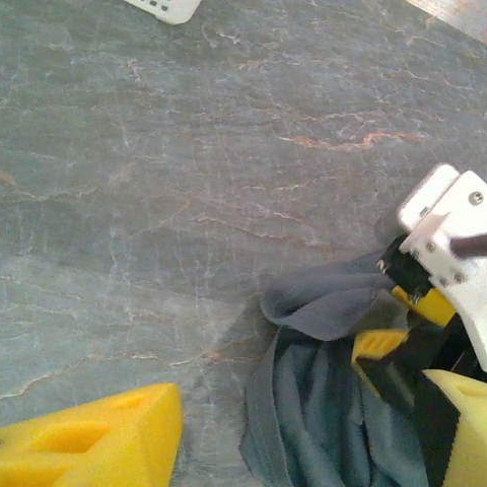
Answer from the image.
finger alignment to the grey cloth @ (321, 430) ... right 1.5 centimeters and down 14.5 centimeters
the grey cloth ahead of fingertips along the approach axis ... 10.8 centimeters
